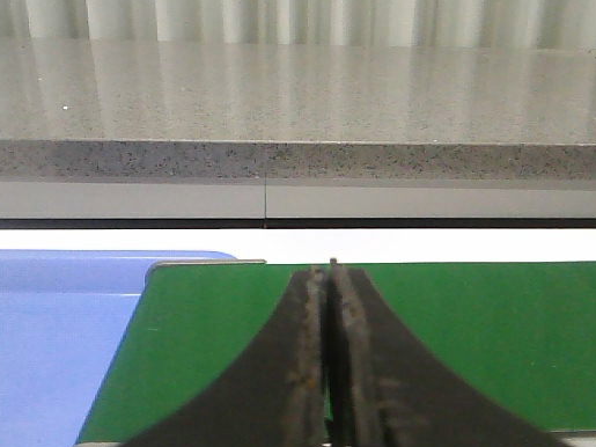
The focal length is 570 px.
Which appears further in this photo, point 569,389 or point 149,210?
point 149,210

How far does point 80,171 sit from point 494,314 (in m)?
0.41

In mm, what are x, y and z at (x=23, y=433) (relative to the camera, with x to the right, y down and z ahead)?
(-161, 123, 357)

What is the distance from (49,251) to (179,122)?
0.642ft

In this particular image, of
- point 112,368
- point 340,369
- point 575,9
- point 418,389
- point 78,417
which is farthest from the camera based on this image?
point 575,9

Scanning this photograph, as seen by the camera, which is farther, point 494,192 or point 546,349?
point 494,192

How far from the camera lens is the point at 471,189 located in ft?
1.90

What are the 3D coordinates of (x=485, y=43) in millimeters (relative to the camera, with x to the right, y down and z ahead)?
(361, -346, 1059)

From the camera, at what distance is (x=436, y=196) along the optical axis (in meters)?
0.58

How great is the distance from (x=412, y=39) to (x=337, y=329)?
40.25 inches

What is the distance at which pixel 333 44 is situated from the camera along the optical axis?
1077mm

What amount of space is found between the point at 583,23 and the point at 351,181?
2.353 ft

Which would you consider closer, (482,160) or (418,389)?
(418,389)

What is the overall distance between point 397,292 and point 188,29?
89.0cm

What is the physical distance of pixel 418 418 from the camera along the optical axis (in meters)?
0.07

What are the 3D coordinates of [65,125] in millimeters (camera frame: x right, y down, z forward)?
(-238, -101, 592)

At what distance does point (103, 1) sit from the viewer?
1077 millimetres

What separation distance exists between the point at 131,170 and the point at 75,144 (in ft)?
0.18

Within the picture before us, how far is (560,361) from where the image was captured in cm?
30.7

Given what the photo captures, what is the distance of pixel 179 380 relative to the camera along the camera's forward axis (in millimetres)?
299

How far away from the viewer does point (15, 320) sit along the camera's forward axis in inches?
17.92

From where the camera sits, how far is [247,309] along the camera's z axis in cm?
35.2

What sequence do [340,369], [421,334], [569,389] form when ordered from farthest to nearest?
[421,334]
[569,389]
[340,369]
